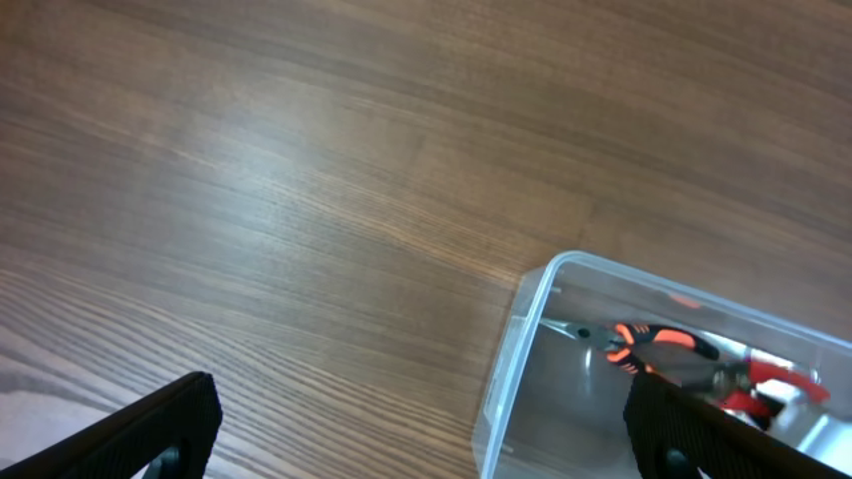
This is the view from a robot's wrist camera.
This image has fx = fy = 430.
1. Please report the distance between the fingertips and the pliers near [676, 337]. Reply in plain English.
Estimated at 36.7cm.
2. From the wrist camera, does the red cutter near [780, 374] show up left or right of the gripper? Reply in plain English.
Right.
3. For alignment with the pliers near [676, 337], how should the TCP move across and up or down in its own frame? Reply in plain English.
The gripper should go 22.2cm right and 17.3cm down.
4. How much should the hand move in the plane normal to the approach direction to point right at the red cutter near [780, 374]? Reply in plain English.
It's 31.6cm right and 20.4cm down.
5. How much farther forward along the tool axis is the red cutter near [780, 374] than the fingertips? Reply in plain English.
22.1cm ahead.
